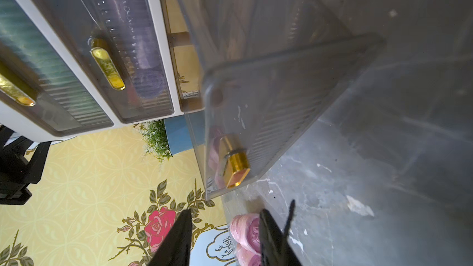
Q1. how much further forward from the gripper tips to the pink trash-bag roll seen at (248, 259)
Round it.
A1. 8 cm or so.

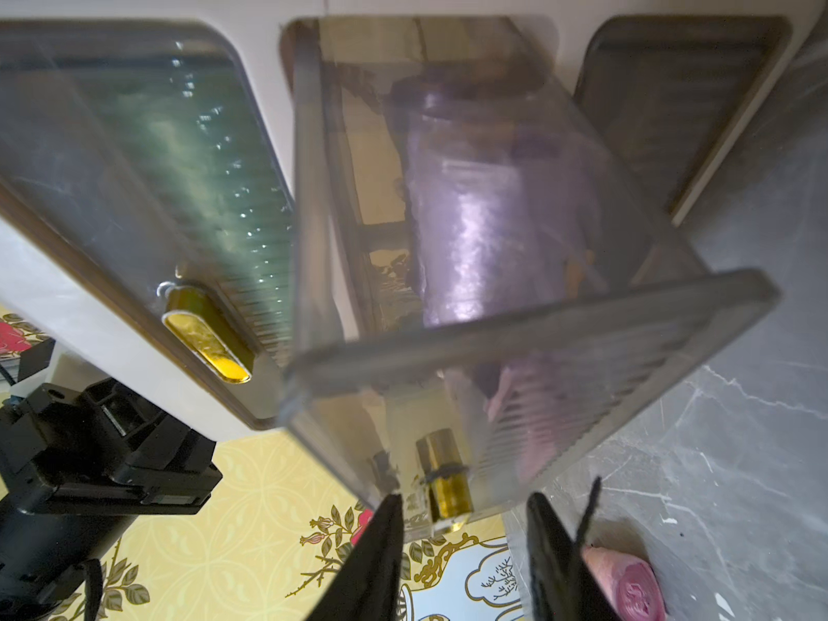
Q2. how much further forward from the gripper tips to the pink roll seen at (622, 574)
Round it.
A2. 7 cm or so.

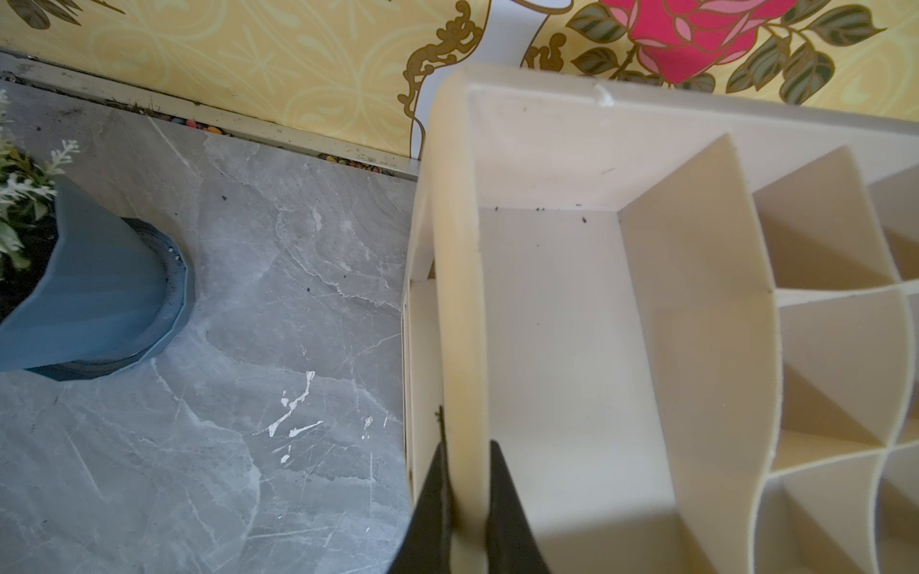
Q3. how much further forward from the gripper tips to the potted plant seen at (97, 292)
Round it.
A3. 12 cm or so.

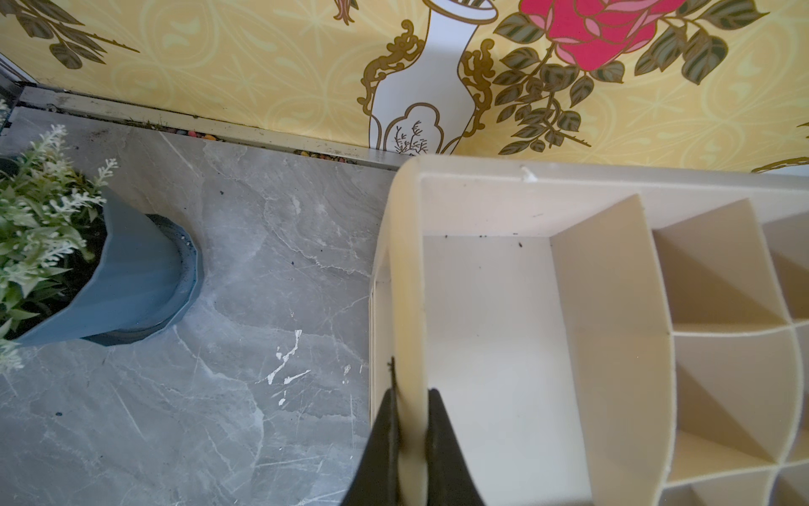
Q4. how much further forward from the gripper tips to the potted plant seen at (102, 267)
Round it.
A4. 11 cm or so.

